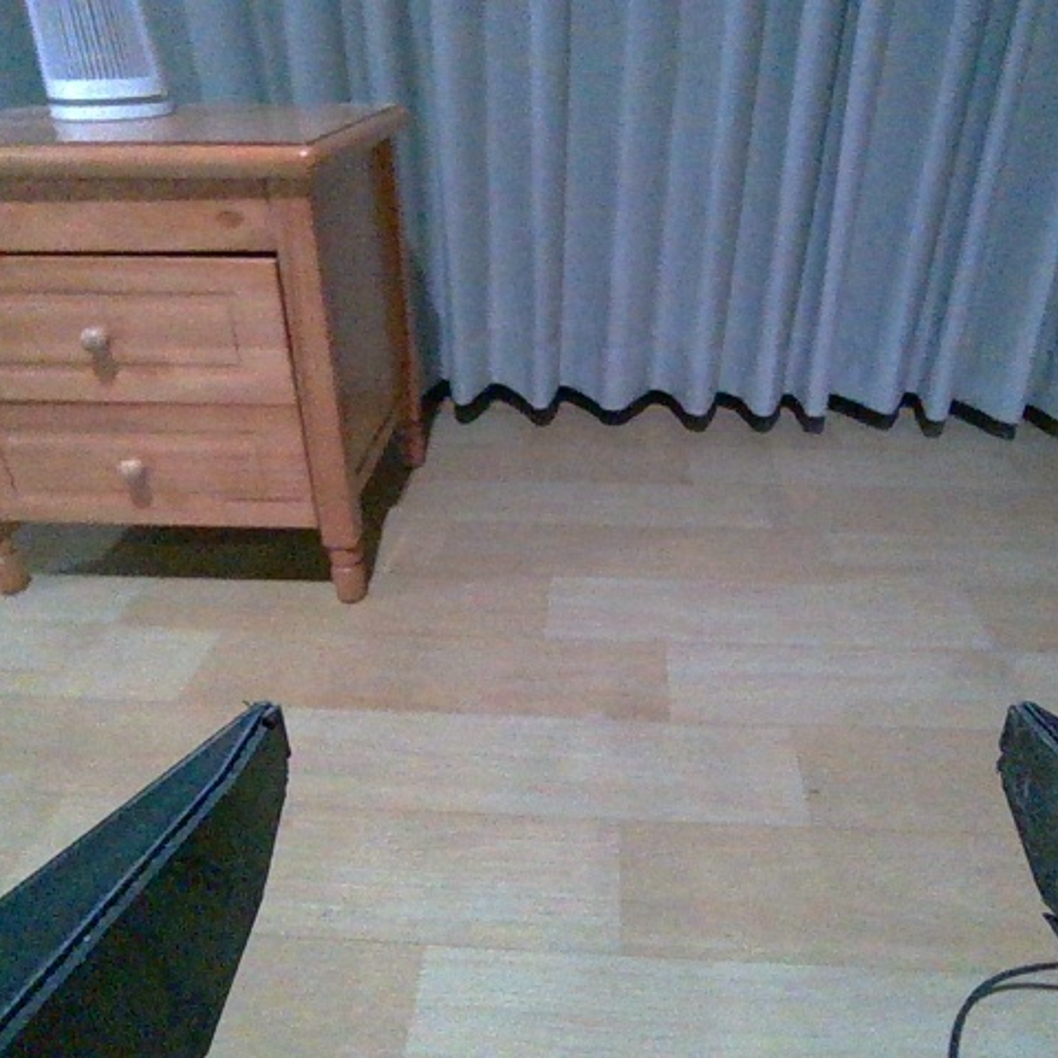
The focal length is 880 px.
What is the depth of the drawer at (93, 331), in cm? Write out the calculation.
Physical span: about 13.4 cm
Endpoints: (93, 258), (93, 400)
Span in pixels = 400 - 258 = 142 px
Depth = focal length * physical span / span in pixels = 880 * 13.4 / 142 = 83.0 cm
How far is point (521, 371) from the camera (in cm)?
131.5
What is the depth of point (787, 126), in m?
1.078
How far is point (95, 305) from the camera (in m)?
0.811
